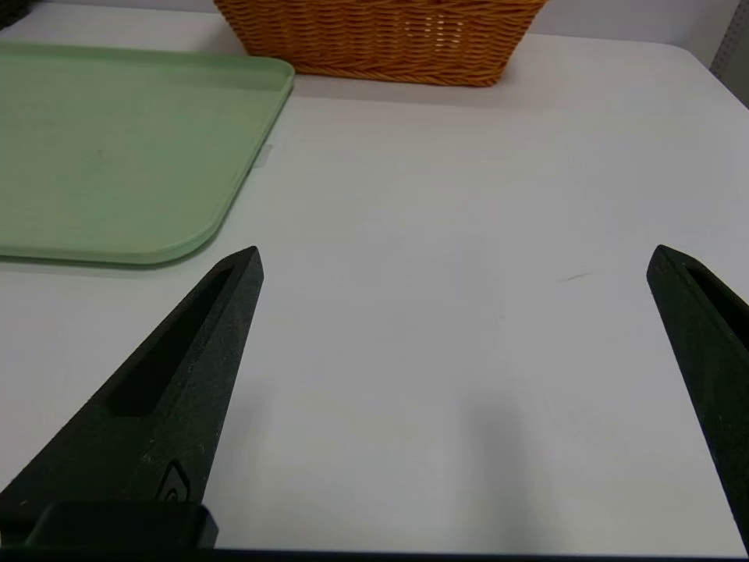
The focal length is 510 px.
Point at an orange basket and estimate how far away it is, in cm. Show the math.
Position in the image: (431, 41)
Edges: (243, 43), (517, 43)
Apparent size = 517 - 243 = 274 px
Physical size ≈ 23.3 cm
Depth = focal length * physical size / apparent size = 510 * 23.3 / 274 = 43.4 cm
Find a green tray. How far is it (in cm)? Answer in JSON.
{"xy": [84, 145], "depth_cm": 33.9}
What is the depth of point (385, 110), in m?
0.408
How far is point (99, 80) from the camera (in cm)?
41.5
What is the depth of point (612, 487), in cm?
18.7
